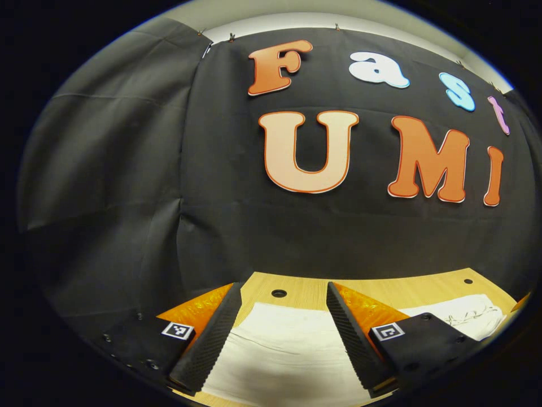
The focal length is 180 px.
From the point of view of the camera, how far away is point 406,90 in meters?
0.437

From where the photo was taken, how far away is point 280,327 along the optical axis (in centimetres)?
38.4

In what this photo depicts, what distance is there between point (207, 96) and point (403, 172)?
0.915 meters

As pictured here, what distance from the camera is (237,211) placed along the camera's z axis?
74.6 centimetres

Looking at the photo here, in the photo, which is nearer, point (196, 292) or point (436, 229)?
point (436, 229)

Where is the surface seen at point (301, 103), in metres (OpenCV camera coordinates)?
(0.111, -0.443, 0.595)

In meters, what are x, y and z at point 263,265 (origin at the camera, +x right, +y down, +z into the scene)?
(-0.035, 0.310, 0.758)

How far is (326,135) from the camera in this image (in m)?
0.596

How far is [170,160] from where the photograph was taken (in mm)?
669

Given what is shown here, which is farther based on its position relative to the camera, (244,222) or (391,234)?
(244,222)

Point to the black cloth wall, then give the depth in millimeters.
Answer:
(285, 226), 704 millimeters

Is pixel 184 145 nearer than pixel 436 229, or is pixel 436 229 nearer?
pixel 436 229

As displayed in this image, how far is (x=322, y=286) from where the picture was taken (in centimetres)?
61.8

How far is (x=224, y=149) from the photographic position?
70.5 cm

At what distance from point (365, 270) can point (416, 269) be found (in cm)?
26.7

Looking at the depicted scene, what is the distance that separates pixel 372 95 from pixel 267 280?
0.946 metres

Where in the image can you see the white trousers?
(285, 350)

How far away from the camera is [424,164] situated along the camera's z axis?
0.489 metres

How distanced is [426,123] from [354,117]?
31.6 centimetres
